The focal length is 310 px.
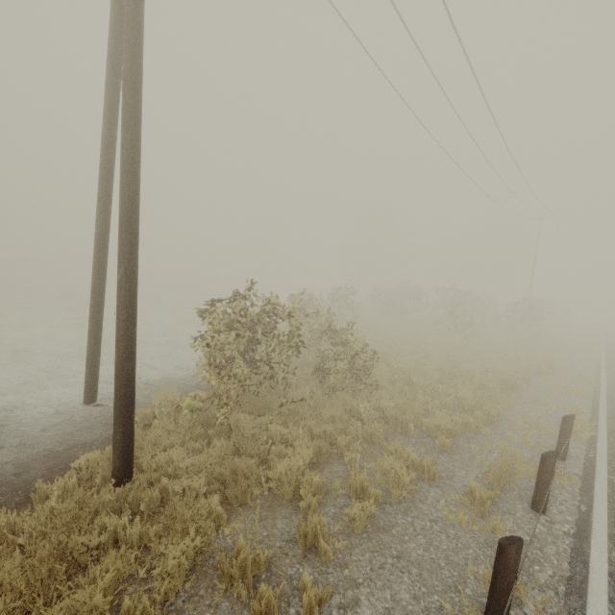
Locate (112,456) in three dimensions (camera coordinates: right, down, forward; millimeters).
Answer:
(-2905, 2230, 4590)

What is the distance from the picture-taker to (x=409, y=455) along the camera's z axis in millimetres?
5797

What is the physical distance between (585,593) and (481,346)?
50.6ft

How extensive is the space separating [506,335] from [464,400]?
1708 centimetres

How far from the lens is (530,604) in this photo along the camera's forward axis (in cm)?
347

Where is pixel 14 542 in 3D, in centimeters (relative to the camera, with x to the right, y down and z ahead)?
(-353, 283, 371)

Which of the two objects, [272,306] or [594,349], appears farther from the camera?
[594,349]

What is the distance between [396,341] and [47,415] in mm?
15153

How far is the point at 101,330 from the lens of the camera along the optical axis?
691cm

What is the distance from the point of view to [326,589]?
316 cm

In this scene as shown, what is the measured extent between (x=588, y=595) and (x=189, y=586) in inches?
177

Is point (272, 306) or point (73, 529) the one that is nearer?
point (73, 529)

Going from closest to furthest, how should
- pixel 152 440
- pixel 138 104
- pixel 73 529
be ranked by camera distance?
pixel 73 529
pixel 138 104
pixel 152 440

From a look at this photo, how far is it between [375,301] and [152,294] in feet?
80.7

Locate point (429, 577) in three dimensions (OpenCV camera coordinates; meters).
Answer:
(1.46, 3.24, 3.70)

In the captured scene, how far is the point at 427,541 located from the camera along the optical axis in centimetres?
421

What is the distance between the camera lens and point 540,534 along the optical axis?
14.8 ft

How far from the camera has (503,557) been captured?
3076mm

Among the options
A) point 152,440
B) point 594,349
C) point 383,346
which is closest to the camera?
point 152,440

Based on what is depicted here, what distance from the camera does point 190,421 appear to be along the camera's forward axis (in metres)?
6.15

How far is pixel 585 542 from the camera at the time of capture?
170 inches
